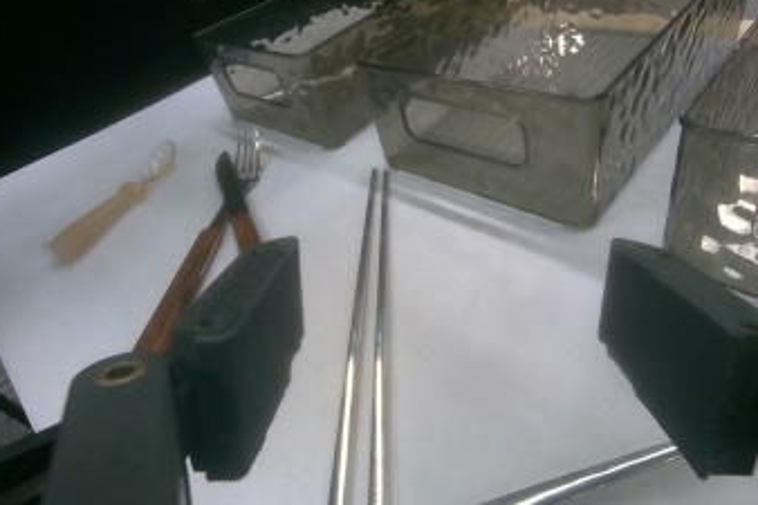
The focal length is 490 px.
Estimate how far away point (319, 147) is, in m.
0.380
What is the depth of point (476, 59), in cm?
37.9
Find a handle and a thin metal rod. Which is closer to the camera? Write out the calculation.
Handle: at (81, 232), depth ≈ 33.8 cm
Thin metal rod: at (590, 479), depth ≈ 15.7 cm
Comparison: 15.7 < 33.8
Closer to the camera: thin metal rod
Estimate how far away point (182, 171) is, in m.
0.394
